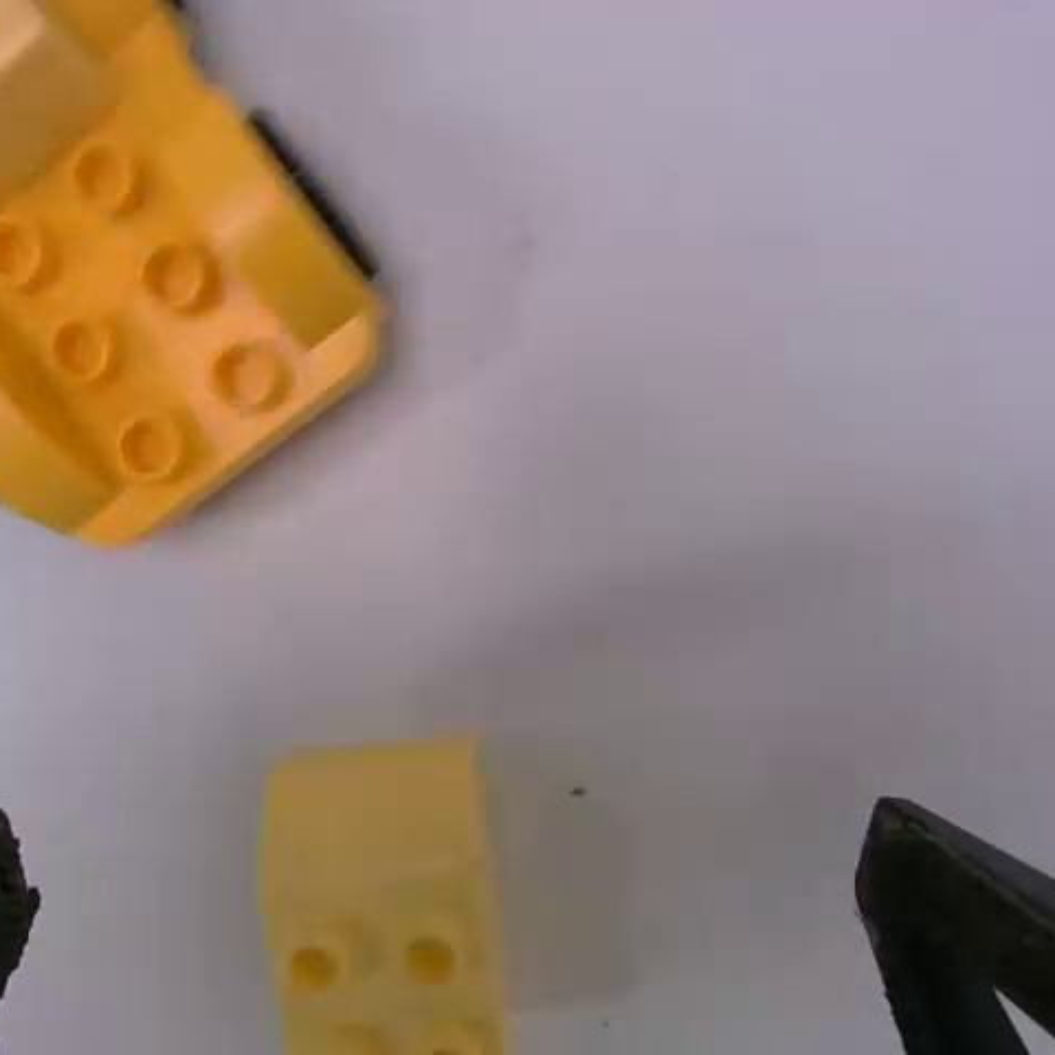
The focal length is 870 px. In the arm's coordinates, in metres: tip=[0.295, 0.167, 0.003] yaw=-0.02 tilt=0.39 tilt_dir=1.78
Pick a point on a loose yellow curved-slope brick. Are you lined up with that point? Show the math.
Loose yellow curved-slope brick: pixel (374, 869)
Spot straight below the gripper: (459, 772)
Error right in the image ≈ -0.012 m
Error up in the image ≈ -0.011 m
Image right, in the arm's axes = (cos(yaw), sin(yaw)) = (cos(-0.02), sin(-0.02)) = (1.000, -0.020)
Image up, in the arm's axes = (-sin(yaw), cos(yaw)) = (0.020, 1.000)
Move = error right × image right + error up × image up = -0.012 × (1.000, -0.020) + (-0.011) × (0.020, 1.000) = (-0.012, -0.011) m
Goal = tip + move = (0.295, 0.167) + (-0.012, -0.011) = (0.283, 0.156) m
Length of the move = √((-0.012)² + (-0.011)²) = 0.016 m
Lined up (within 0.02 m)? 0.016 < 0.02, so yes
